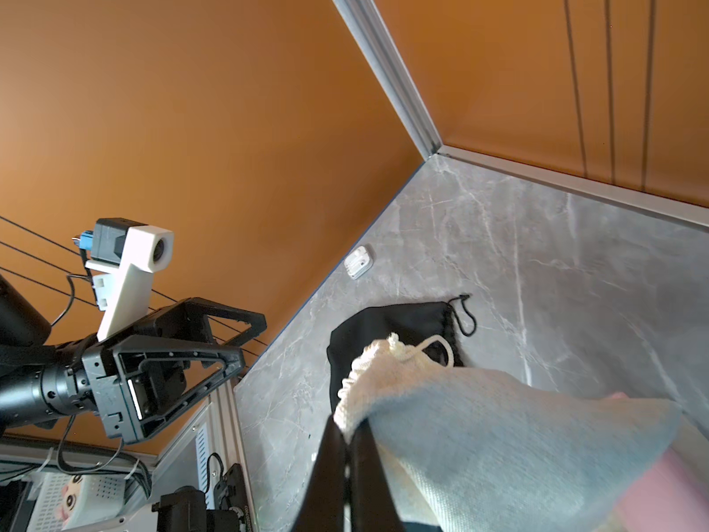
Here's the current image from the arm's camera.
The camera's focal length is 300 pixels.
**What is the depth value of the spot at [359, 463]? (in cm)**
7.6 centimeters

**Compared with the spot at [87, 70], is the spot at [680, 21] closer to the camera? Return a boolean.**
True

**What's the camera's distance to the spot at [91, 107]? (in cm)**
42.7 centimeters

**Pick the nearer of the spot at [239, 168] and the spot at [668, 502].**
The spot at [668, 502]

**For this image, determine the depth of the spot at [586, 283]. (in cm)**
38.6 centimeters

